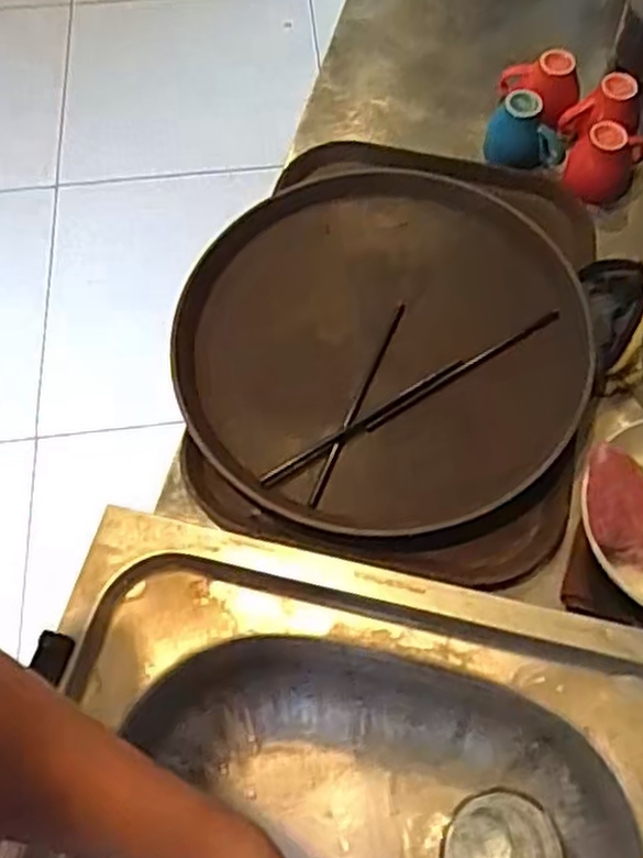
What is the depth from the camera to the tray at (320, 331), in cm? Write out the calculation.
Opposite edges: (171, 353), (595, 353)
Physical size across the view ≈ 35.8 cm
Size in pixels = 595 - 171 = 424 px
Focal length ≈ 810 px
Distance = focal length * physical size / size in pixels = 810 * 35.8 / 424 = 68.4 cm
